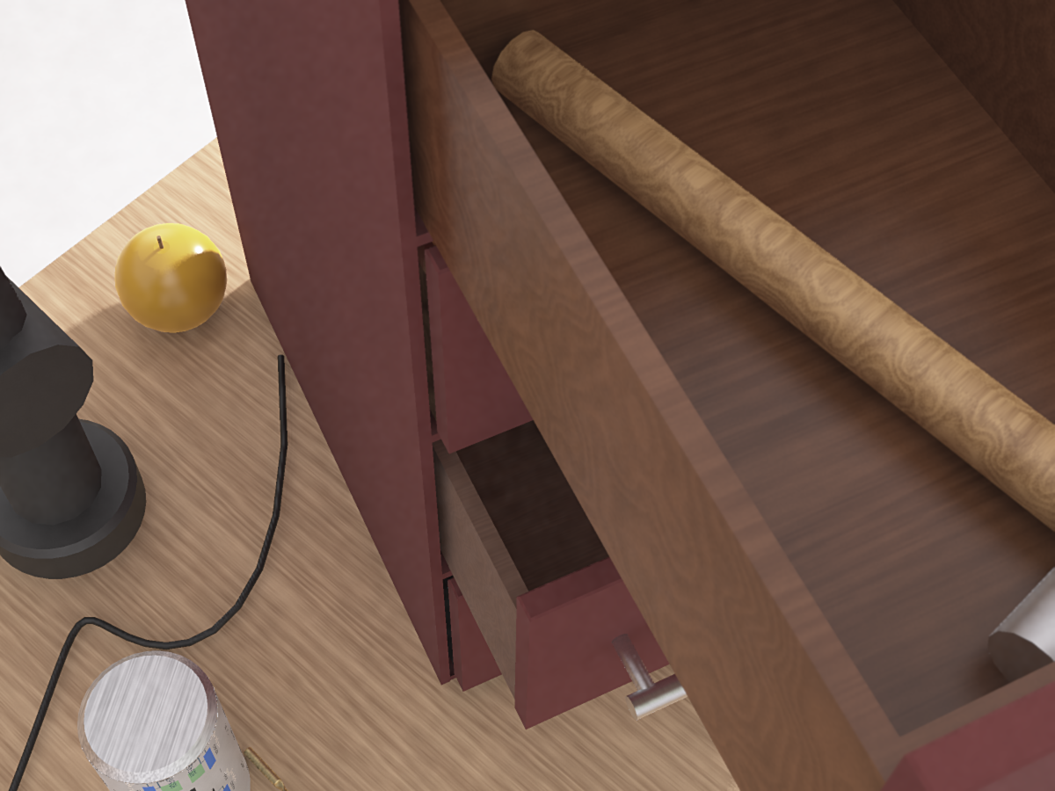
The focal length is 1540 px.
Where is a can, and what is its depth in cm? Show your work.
Location: (159, 728)
Opposite edges: (77, 720), (228, 720)
Apparent size = 228 - 77 = 151 px
Actual size ≈ 7.0 cm
Distance = focal length · actual size / apparent size = 1540 · 7.0 / 151 = 71.4 cm
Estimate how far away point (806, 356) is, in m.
0.495
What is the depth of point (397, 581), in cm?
87.5
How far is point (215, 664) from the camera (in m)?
0.871
